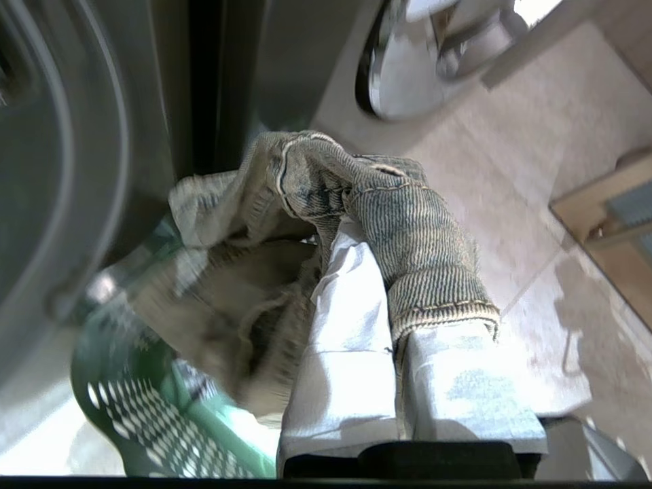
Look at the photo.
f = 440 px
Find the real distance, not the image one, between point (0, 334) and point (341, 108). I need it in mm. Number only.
320
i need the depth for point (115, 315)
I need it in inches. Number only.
16.4
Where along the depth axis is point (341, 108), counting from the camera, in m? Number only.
0.392
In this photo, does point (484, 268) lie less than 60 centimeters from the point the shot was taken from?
no
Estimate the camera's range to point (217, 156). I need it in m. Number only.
0.400
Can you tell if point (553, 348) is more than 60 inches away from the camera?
no
